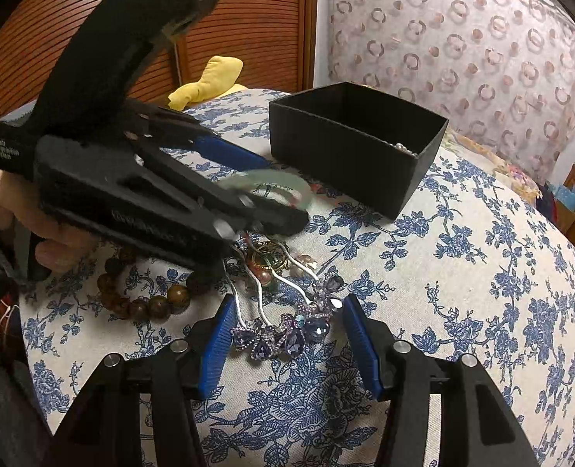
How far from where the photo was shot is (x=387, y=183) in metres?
0.149

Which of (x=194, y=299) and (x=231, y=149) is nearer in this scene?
(x=194, y=299)

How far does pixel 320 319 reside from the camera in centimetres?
11.7

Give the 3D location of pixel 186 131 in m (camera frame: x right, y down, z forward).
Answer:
(-0.068, -0.069, 0.140)

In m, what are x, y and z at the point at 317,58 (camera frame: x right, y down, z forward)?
(0.268, -1.613, 1.763)

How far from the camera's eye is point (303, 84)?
3.958 ft

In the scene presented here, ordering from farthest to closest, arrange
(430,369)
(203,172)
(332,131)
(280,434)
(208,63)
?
(208,63) → (203,172) → (332,131) → (280,434) → (430,369)

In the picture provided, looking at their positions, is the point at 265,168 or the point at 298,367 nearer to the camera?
the point at 298,367

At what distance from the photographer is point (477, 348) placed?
0.099 metres

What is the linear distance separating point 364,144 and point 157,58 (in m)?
0.865

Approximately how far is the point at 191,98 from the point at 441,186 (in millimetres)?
600

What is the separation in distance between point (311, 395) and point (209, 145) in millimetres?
167

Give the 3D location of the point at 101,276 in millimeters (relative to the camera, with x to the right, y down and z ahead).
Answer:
(-125, 27, 123)

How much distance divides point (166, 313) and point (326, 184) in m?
0.152

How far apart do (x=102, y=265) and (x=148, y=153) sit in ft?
0.396

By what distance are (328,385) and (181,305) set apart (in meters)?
0.089

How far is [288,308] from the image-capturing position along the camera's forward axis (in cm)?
12.6

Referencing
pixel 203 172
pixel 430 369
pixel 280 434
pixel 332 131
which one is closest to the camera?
pixel 430 369

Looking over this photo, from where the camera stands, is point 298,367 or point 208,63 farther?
point 208,63

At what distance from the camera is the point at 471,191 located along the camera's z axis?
196 millimetres

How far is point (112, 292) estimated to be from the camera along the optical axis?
4.78 inches

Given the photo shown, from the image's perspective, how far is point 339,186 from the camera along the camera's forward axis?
18.5 cm

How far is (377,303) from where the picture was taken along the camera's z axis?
0.412 ft
